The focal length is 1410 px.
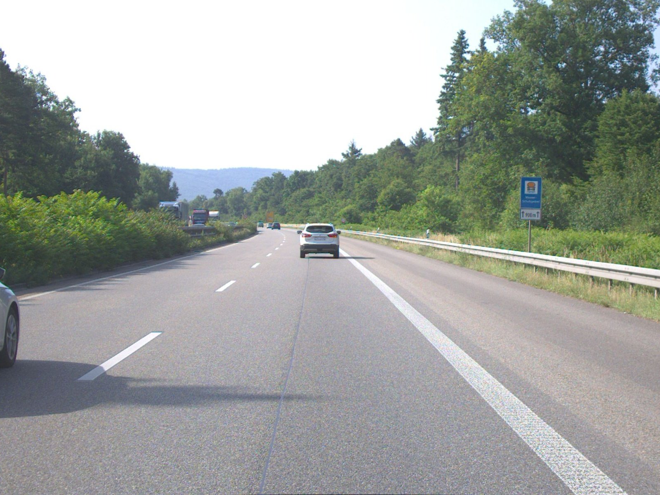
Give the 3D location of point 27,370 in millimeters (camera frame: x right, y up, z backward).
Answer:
(-3082, -1246, -14436)

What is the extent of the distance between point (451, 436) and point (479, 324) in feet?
36.9

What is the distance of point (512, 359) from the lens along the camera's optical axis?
15.8 meters

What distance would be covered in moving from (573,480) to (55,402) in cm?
510

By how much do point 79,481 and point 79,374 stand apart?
232 inches

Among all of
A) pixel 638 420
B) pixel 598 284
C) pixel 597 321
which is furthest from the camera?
pixel 598 284

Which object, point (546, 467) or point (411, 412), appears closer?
point (546, 467)

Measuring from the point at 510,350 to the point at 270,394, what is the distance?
17.2 feet

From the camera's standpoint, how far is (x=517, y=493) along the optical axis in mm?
7970

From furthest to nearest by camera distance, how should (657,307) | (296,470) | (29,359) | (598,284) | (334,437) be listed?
(598,284), (657,307), (29,359), (334,437), (296,470)

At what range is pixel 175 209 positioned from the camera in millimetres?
71544

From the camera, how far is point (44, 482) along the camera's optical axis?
8.26 m

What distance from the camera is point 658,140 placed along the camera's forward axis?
74.3 metres

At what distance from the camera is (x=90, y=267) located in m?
40.3

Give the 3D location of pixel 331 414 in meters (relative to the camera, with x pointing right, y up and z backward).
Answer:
(0.01, -1.32, -11.22)

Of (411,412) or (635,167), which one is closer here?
(411,412)

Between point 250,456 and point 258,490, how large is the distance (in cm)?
117

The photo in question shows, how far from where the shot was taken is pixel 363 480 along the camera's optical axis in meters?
8.40

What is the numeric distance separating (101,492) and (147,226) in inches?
1760

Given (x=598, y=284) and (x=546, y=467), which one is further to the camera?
(x=598, y=284)

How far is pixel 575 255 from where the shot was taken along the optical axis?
33.9 metres

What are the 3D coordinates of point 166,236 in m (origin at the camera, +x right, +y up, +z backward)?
(-6.90, 0.47, -59.51)

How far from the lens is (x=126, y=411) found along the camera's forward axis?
37.0ft
